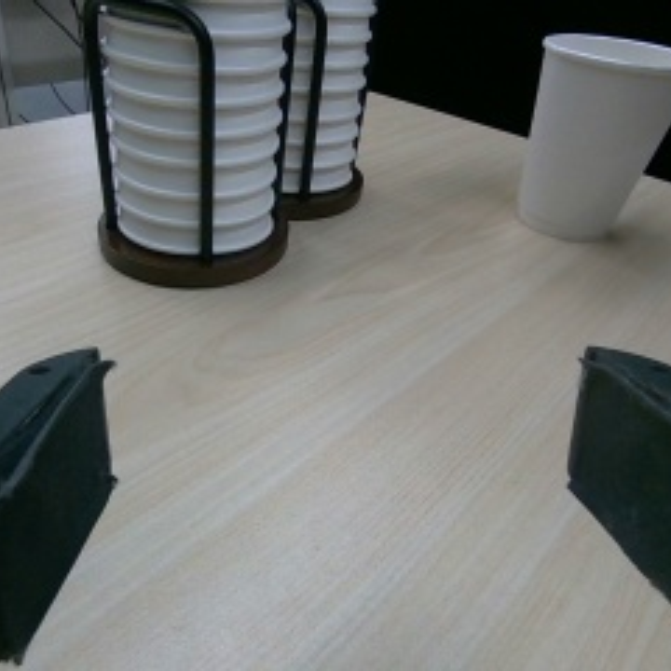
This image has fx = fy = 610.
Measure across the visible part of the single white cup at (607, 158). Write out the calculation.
Actual size ≈ 12.9 cm
Opposite edges: (594, 239), (628, 40)
Size in pixels = √((628 − 594)² + (239 − 40)²) = 202 px
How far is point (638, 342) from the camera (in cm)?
30.3
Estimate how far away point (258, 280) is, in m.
0.32
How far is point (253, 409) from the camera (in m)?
0.24
